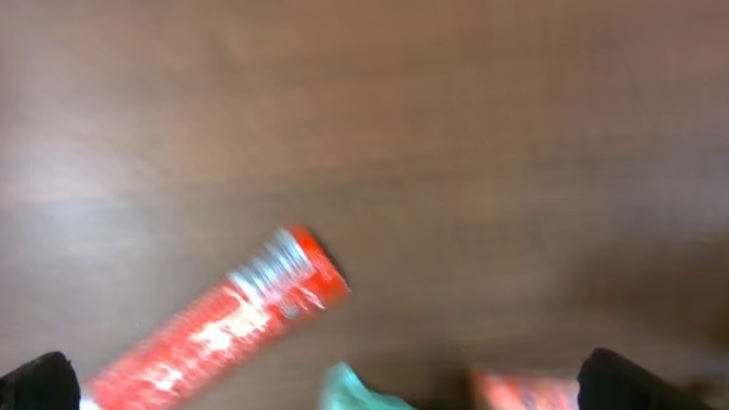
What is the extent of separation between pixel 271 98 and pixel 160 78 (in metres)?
0.060

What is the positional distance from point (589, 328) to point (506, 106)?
0.114m

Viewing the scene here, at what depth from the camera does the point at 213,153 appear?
9.60 inches

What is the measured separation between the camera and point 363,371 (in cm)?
23.1

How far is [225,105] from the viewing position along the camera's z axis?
248mm

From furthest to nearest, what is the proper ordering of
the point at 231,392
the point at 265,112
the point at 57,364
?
the point at 265,112
the point at 231,392
the point at 57,364

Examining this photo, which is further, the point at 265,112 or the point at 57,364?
the point at 265,112

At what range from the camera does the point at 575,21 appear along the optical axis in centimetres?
25.8

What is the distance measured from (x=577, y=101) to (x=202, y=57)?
194mm

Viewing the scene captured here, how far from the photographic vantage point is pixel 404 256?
23.8 centimetres

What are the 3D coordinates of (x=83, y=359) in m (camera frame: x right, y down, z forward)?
(-0.138, 0.076, 0.227)

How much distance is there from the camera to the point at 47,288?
0.232 m

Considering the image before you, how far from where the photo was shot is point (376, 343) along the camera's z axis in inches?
9.15

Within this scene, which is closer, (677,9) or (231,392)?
(231,392)

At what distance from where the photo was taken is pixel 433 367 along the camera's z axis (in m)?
0.232

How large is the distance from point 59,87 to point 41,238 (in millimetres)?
81

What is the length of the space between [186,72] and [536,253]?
20.0cm

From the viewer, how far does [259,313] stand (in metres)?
0.233

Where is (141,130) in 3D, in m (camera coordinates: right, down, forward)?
(-0.116, -0.038, 0.245)

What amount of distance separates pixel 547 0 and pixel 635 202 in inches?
4.44

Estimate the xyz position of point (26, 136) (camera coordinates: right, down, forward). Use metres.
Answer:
(-0.178, -0.036, 0.243)

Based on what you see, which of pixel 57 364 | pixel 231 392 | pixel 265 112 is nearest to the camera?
pixel 57 364
